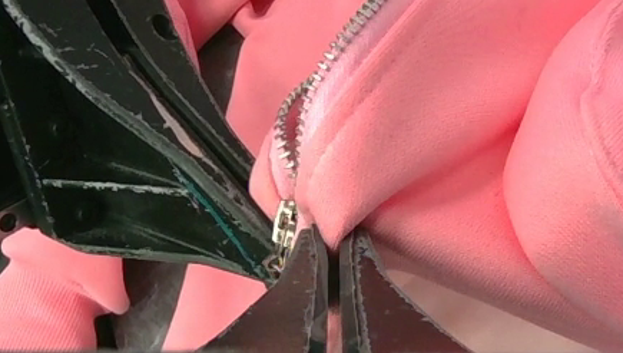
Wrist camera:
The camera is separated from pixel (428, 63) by 6 in.
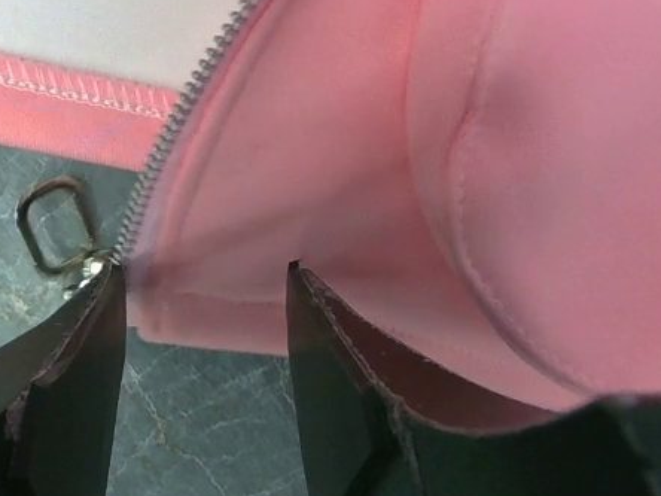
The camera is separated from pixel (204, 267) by 6 in.
